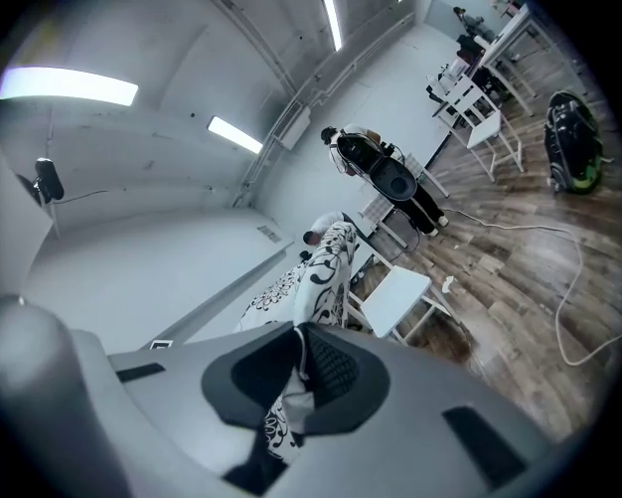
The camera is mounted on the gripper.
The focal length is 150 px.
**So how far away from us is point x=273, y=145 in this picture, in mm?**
2569 millimetres

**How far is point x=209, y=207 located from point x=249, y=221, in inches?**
32.7 inches

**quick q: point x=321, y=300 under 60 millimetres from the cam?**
no

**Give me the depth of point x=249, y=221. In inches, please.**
114.2 inches

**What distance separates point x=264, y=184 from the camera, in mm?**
3253 millimetres

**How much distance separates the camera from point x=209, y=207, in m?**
2.322 metres

